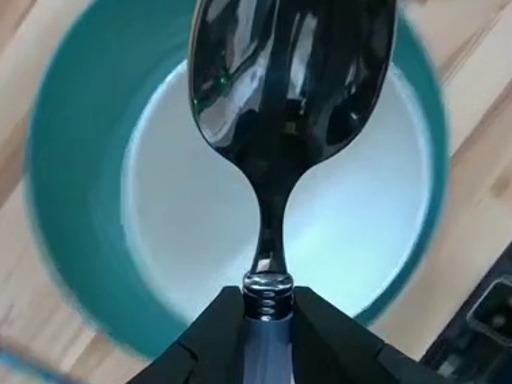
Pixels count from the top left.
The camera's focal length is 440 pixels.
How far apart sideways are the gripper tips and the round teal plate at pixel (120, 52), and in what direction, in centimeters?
left by 7.1

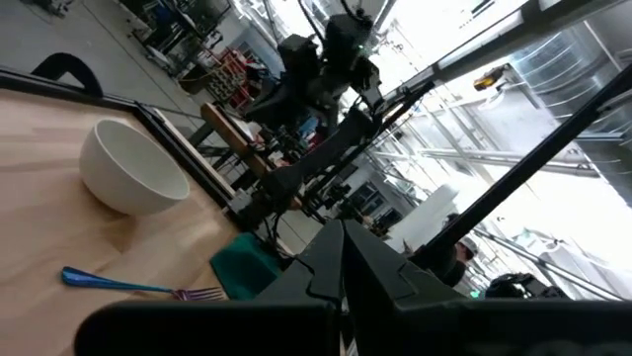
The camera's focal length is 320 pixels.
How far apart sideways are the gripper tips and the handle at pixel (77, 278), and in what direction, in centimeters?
left by 24.6

